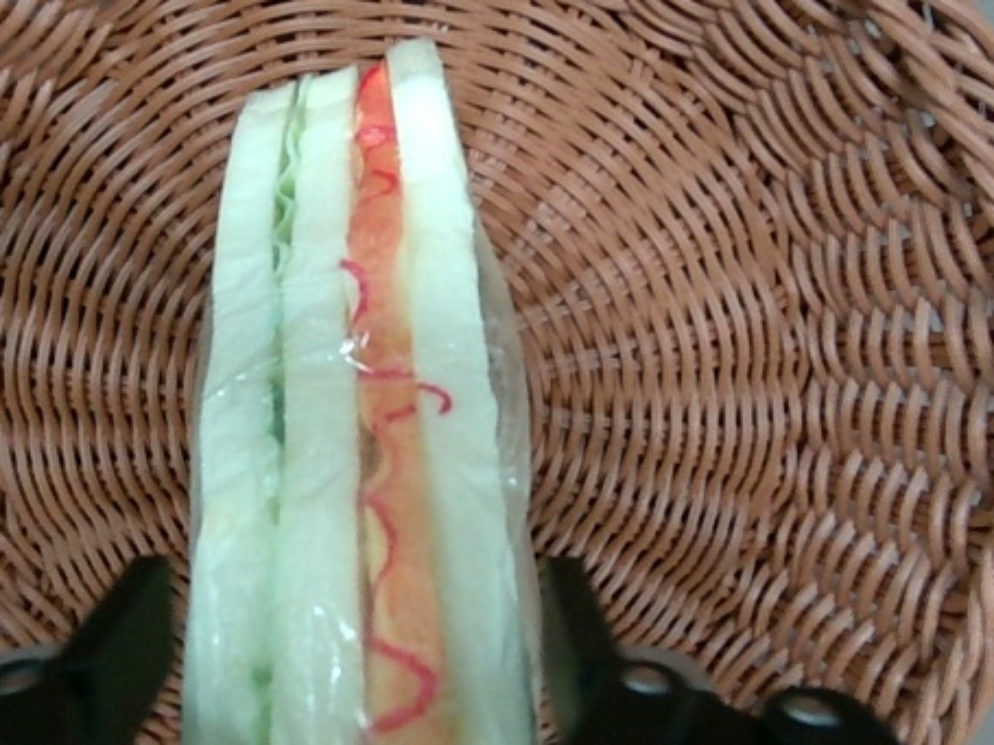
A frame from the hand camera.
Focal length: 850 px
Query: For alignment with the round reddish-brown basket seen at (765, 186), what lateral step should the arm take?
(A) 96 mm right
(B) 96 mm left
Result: A
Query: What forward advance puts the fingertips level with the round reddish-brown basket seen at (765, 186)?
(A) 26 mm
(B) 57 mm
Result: B
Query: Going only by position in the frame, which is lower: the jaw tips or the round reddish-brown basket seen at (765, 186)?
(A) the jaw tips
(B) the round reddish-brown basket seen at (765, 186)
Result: A
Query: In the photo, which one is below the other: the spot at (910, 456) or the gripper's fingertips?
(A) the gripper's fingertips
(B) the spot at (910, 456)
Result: A
